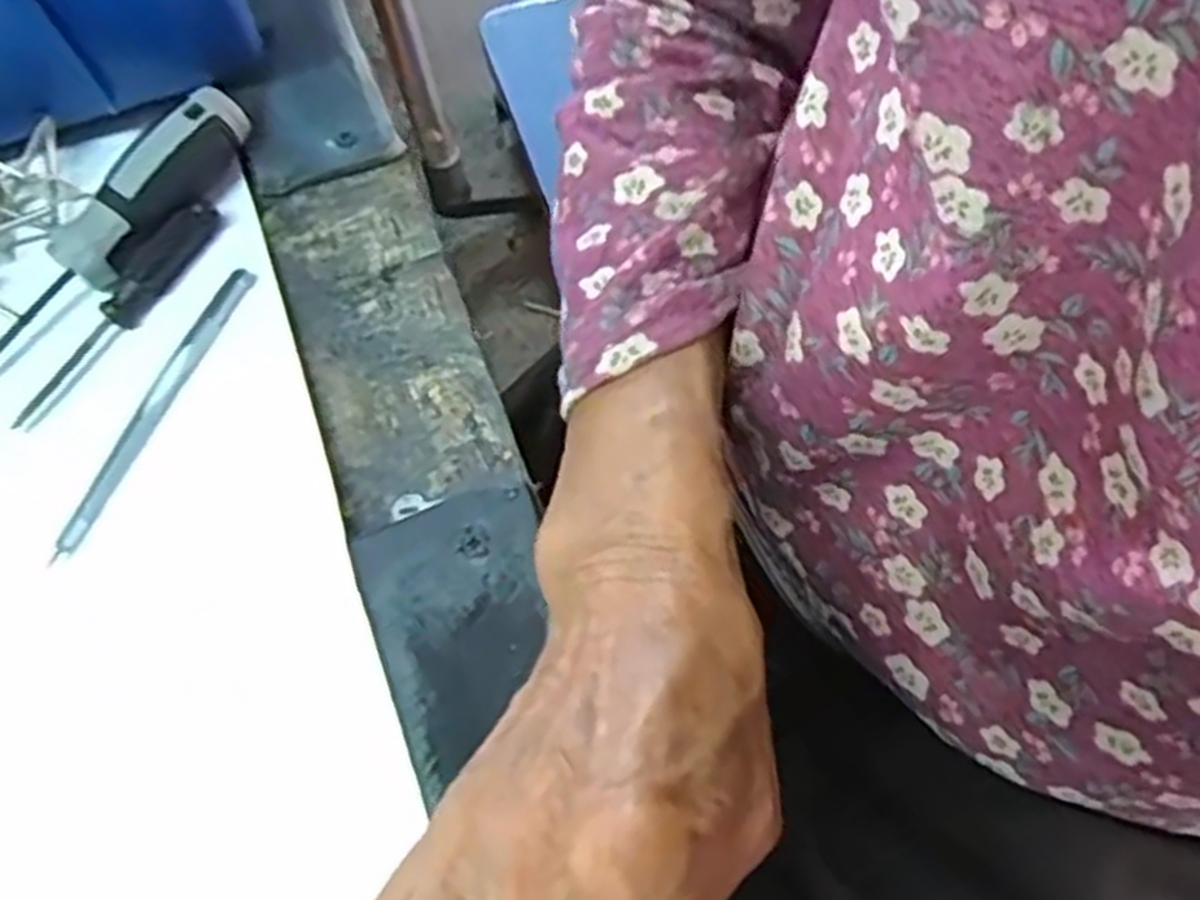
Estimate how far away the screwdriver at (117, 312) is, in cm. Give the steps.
Edge pixels: (211, 205), (11, 428)
Real size parallel to the image plane ≈ 9.6 cm
Size in pixels = √((211 - 11)² + (428 - 205)²) = 300 px
Focal length ≈ 920 px
Depth = focal length · real size / size in pixels = 920 · 9.6 / 300 = 29.4 cm
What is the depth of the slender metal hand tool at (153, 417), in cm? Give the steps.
Edge pixels: (244, 269), (50, 564)
Real size parallel to the image plane ≈ 10.9 cm
Size in pixels = √((244 - 50)² + (564 - 269)²) = 353 px
Depth = focal length · real size / size in pixels = 920 · 10.9 / 353 = 28.4 cm
